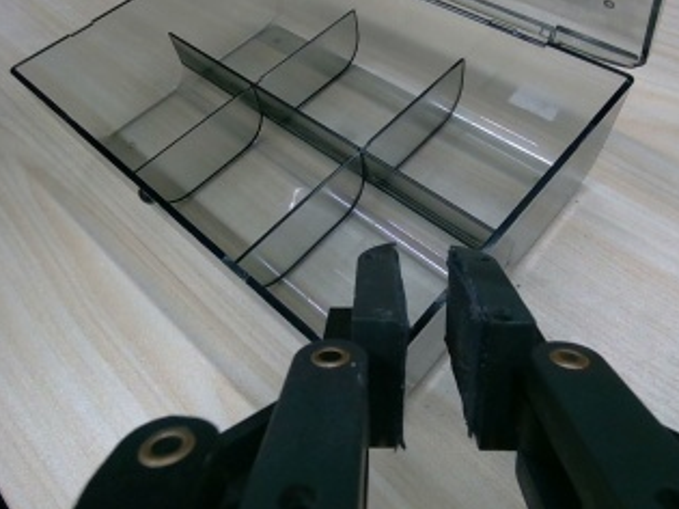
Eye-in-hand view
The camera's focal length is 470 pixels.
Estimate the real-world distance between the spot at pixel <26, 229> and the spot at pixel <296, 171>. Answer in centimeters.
11.4
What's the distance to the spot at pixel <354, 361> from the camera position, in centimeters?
6.8
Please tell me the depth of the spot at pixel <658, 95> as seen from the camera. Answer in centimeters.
18.6
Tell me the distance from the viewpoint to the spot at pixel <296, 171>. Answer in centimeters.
19.5
